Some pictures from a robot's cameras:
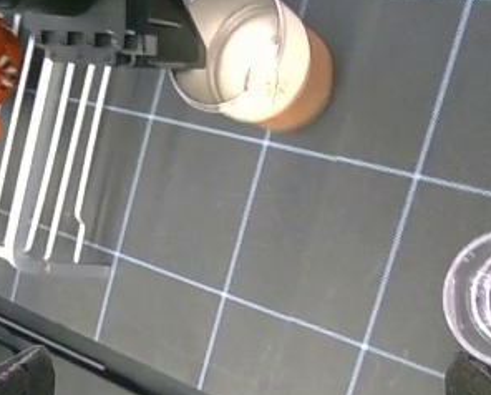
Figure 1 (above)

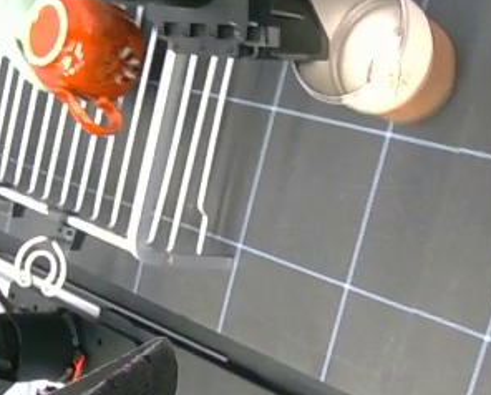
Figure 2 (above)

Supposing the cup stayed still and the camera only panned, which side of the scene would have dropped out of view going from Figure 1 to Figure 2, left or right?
right

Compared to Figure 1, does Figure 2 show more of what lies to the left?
yes

